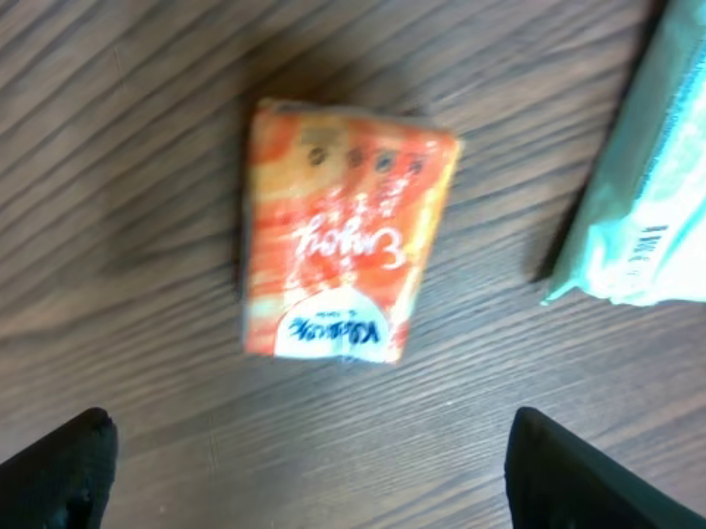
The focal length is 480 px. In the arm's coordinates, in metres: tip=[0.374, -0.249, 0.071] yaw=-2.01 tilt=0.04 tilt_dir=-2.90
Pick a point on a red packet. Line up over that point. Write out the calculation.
Red packet: at (352, 169)
Spot straight below the gripper: (296, 299)
Offset right in the picture ≈ 0.015 m
Offset up in the picture ≈ 0.039 m
Picture right, in the arm's axes = (cos(yaw), sin(yaw)) = (cos(-2.01), sin(-2.01)) = (-0.425, -0.905)
Picture up, in the arm's axes = (-sin(yaw), cos(yaw)) = (0.905, -0.425)
Move = offset right × picture right + offset up × picture up = 0.015 × (-0.425, -0.905) + 0.039 × (0.905, -0.425) = (0.029, -0.030) m
New position = tip + move = (0.374, -0.249) + (0.029, -0.030) = (0.403, -0.279) m
Length of the move = √(0.029² + (-0.030)²) = 0.042 m
Lined up before moving (within 0.02 m)? 0.042 ≥ 0.02, so no
